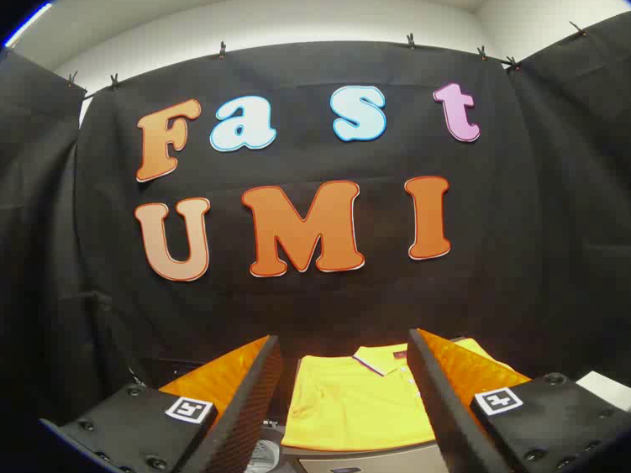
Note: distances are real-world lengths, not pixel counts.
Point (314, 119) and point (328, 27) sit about 682 mm from each other.
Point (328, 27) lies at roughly 952 mm from the camera.
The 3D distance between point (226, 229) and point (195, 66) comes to 853 mm.
